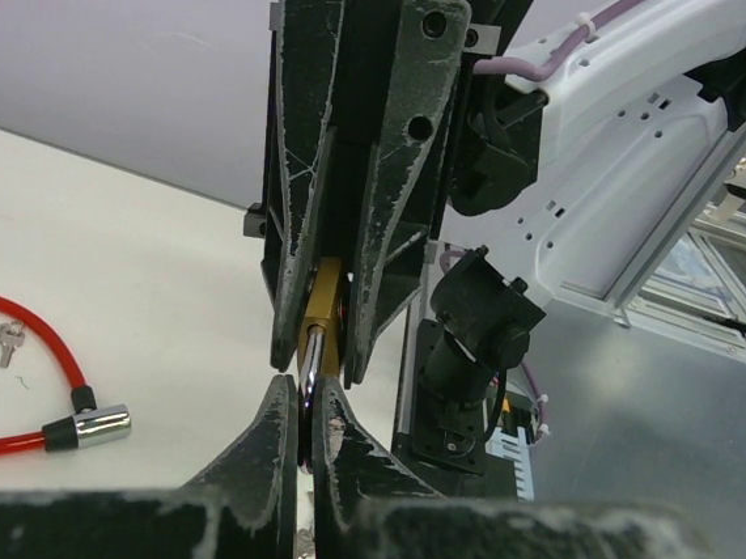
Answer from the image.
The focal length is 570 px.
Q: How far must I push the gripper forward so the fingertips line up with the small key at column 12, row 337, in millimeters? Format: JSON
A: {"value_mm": 212}
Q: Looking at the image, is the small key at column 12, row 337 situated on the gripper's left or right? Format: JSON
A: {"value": "left"}
